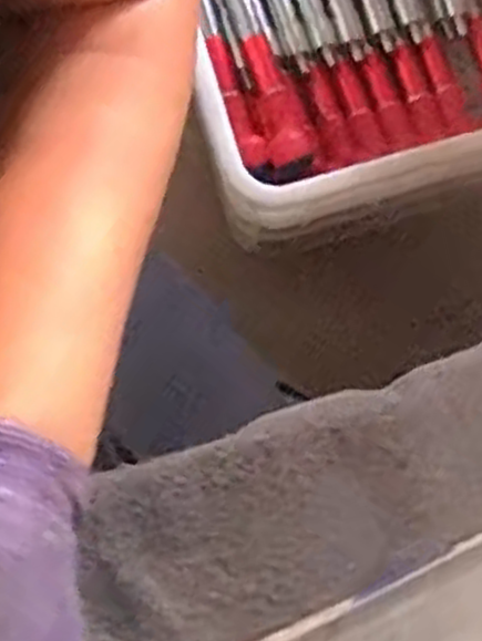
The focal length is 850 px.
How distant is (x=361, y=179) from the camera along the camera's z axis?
0.60 metres

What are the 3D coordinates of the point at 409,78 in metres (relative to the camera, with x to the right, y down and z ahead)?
(0.179, -0.258, 0.875)

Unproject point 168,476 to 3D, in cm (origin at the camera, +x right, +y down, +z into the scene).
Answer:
(-2.4, 5.3, 31.0)

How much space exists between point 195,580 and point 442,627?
8.5cm

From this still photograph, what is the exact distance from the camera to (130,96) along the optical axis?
1.028 ft

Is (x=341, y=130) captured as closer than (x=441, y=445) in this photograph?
No

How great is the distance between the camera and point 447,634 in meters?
0.30

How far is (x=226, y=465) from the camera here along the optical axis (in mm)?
311

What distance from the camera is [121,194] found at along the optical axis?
1.029ft

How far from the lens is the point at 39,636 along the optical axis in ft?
0.77

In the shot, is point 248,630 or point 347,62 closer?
point 248,630

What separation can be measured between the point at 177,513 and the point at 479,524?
0.338 ft

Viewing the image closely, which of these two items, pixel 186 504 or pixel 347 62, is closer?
pixel 186 504

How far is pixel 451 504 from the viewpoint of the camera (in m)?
0.30

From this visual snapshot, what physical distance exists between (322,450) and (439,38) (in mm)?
699

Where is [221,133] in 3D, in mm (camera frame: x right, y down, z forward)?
(-14, -134, 599)

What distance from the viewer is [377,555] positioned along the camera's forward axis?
30.4 cm

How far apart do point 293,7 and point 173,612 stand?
70.2cm

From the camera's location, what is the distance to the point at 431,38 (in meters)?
0.87

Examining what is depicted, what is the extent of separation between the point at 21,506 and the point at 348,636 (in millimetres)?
121

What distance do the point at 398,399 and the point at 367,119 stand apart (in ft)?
2.02
